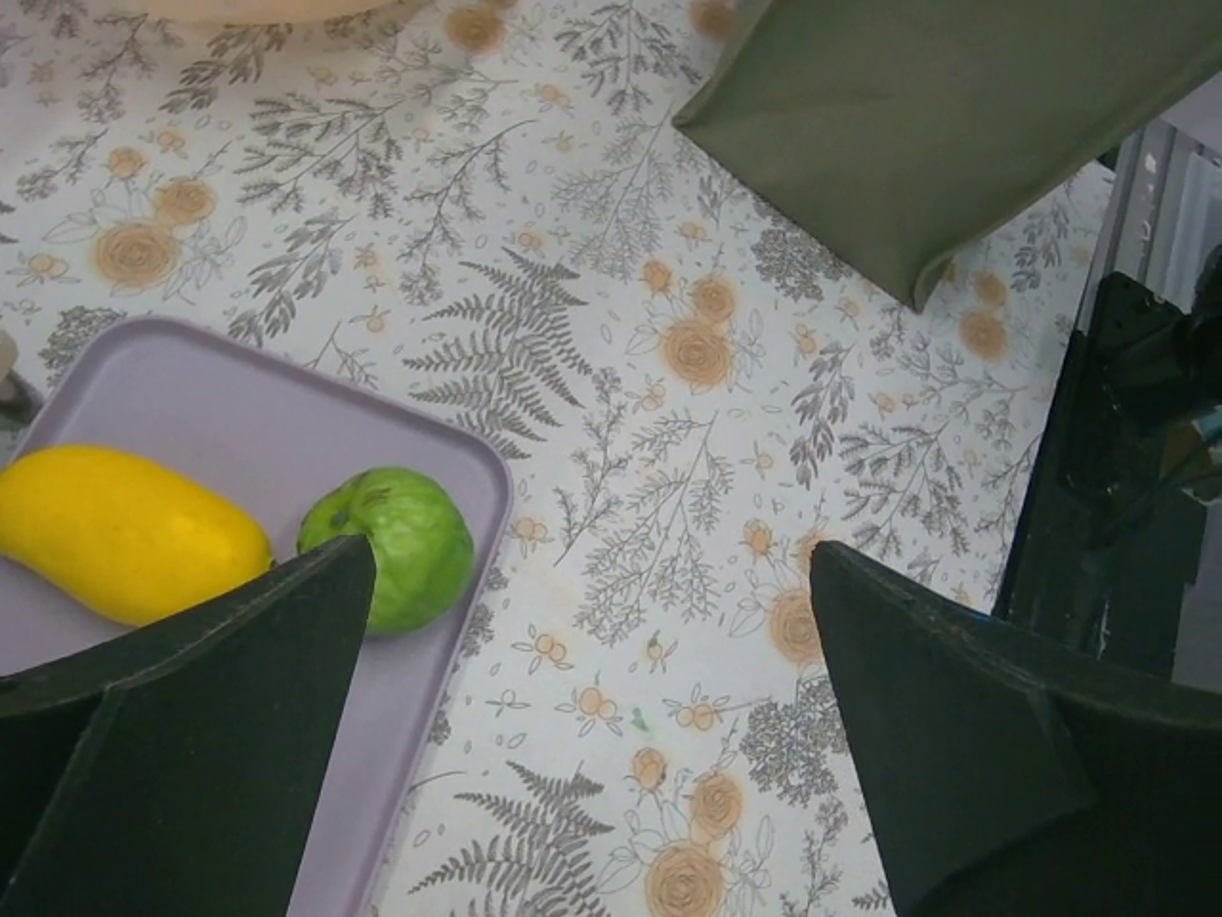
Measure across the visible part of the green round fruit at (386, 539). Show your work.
Physical span ≈ 7.1 cm
Edges: (341, 486), (448, 610)
Span in pixels = √((448 − 341)² + (610 − 486)²) = 164 px
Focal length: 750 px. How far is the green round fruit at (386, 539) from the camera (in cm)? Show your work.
Depth = focal length × physical span / span in pixels = 750 × 7.1 / 164 = 32.5 cm
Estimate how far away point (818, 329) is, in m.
0.486
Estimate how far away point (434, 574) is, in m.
0.314
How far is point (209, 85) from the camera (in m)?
0.432
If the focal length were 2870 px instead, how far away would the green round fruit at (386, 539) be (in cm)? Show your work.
Depth = focal length × physical span / span in pixels = 2870 × 7.1 / 164 = 124.2 cm
